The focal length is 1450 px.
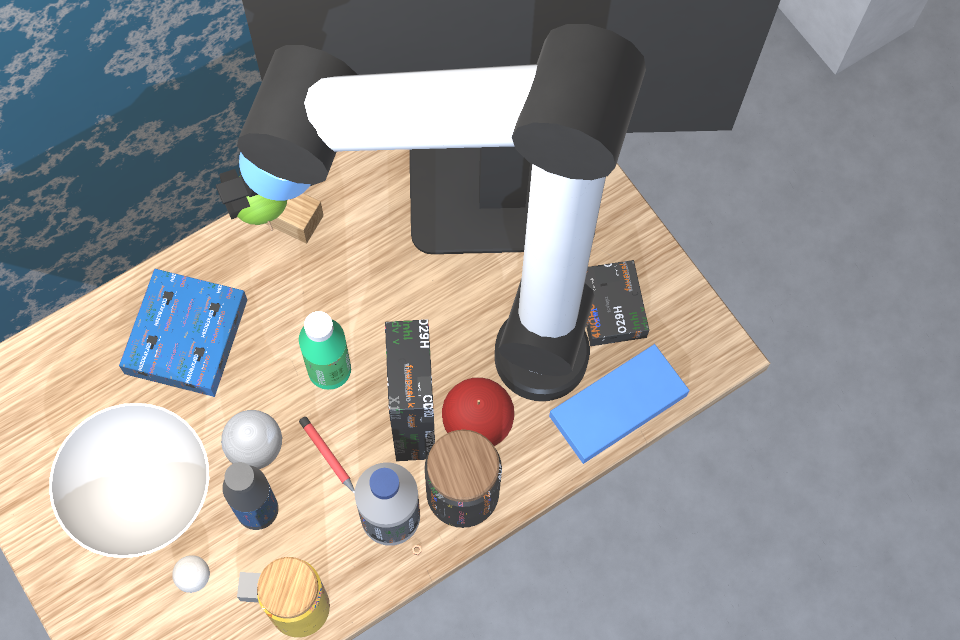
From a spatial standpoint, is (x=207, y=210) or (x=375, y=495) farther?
(x=207, y=210)

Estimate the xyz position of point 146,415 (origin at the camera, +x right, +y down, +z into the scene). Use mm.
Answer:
(-369, 106, 1605)

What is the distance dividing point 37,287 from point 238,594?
84.3 cm

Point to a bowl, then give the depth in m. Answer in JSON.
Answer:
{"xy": [129, 480], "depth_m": 1.617}

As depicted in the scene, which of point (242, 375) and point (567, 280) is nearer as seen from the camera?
point (567, 280)

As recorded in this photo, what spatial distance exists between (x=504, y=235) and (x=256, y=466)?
15.80 inches

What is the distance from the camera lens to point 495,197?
1.708 metres

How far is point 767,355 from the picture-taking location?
263.8 centimetres

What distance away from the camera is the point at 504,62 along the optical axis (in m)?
1.473

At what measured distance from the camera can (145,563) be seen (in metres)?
1.589

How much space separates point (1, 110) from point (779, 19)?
1.655 meters

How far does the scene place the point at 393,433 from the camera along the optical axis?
152.8 cm

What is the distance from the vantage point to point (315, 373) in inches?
63.58

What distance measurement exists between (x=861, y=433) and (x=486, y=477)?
128.1 cm

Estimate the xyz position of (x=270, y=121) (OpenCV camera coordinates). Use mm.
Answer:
(-174, -165, 1206)

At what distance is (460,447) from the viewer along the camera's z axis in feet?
4.957

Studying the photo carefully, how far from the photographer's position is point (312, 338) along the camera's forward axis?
60.44 inches

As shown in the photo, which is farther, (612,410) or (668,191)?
(668,191)

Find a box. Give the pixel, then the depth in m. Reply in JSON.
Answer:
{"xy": [183, 332], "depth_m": 1.651}
